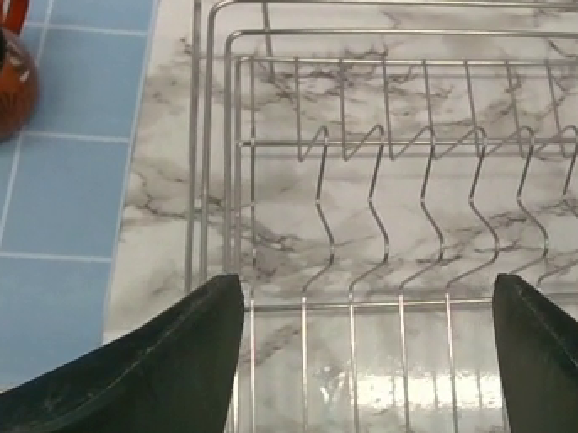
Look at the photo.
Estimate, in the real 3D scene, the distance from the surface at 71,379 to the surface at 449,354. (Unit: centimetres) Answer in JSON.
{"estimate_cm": 36.0}
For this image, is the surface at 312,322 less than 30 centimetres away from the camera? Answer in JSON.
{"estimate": false}
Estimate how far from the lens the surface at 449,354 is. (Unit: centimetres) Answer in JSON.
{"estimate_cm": 42.3}
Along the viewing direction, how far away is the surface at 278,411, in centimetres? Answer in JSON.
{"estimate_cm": 41.6}
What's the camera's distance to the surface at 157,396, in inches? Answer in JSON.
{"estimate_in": 4.0}
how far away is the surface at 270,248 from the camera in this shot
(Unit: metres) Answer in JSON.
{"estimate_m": 0.445}
